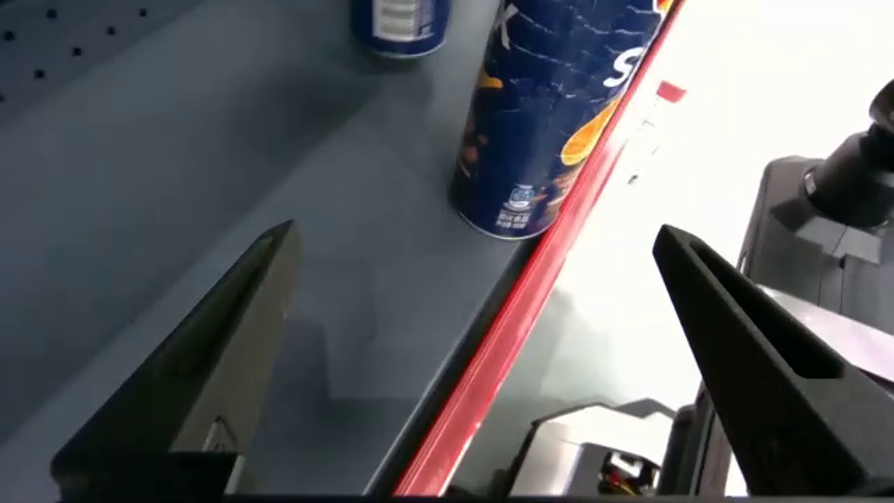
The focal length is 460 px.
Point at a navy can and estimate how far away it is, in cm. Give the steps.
Location: (398, 27)
Endpoints: (351, 29), (446, 29)
Span in the image = 446 - 351 = 95 px
Real span ~ 6.0 cm
Depth = focal length * real span / span in the image = 460 * 6.0 / 95 = 29.1 cm
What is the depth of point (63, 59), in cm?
27.1
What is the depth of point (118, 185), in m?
0.252
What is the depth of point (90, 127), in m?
0.269
